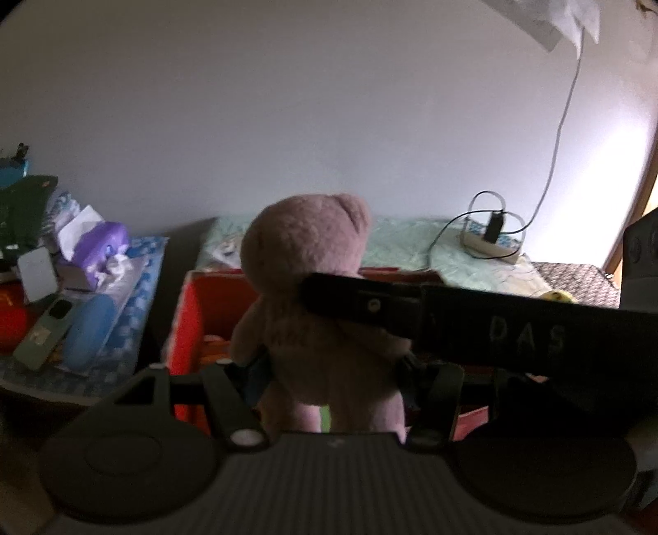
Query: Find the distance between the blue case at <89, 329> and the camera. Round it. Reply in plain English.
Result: Looking through the camera, the blue case at <89, 329> is about 0.32m away.
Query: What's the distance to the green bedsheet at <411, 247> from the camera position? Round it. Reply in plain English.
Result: From the lens, the green bedsheet at <411, 247> is about 0.65m away.
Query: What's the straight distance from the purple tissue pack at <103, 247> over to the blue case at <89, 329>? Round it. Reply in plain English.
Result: distance from the purple tissue pack at <103, 247> to the blue case at <89, 329> is roughly 0.19m
